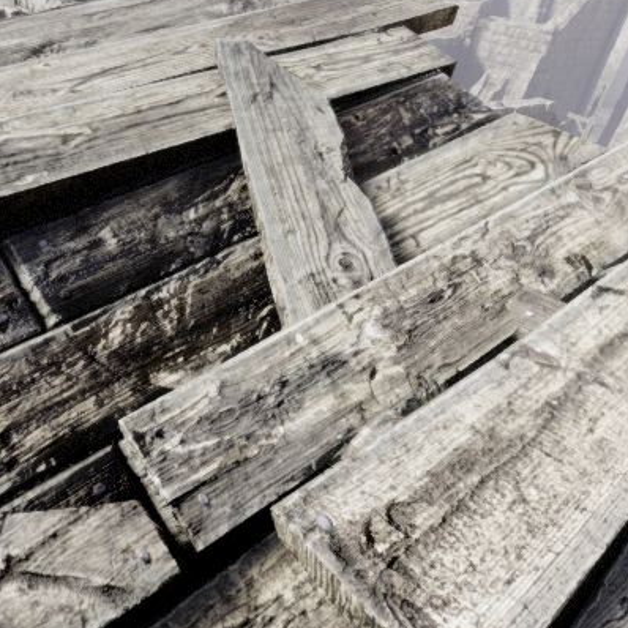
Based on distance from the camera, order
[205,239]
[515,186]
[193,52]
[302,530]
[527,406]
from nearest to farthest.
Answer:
[302,530] < [527,406] < [205,239] < [515,186] < [193,52]

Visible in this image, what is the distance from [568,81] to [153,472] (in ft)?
132

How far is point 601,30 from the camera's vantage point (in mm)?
34395

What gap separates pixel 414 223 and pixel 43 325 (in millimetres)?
1841

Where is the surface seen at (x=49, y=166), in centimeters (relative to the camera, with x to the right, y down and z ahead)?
(-125, -68, 241)

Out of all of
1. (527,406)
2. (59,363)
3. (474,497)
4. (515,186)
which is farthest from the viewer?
(515,186)

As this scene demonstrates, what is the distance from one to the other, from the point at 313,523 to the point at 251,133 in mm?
2215

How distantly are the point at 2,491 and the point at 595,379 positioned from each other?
6.66ft

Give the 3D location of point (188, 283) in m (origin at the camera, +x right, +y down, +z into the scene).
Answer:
(-0.58, -0.13, 2.31)

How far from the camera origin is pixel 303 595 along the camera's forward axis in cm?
158

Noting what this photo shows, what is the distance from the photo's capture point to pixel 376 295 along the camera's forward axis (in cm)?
219

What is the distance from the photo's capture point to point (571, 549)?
1.10 metres

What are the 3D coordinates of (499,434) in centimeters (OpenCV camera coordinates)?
(51, 34, 140)

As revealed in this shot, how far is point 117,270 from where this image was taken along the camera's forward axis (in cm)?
230

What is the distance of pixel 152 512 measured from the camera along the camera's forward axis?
1.71 m

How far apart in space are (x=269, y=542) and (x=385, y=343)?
0.89 m

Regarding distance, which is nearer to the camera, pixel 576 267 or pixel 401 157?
pixel 576 267

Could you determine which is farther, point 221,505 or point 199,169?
point 199,169

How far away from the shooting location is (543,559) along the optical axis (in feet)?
3.54

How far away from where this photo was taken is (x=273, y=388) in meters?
1.87

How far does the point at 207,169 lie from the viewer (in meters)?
2.77

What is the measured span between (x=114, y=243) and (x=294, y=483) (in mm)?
1448

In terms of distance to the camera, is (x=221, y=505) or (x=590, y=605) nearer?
(x=590, y=605)
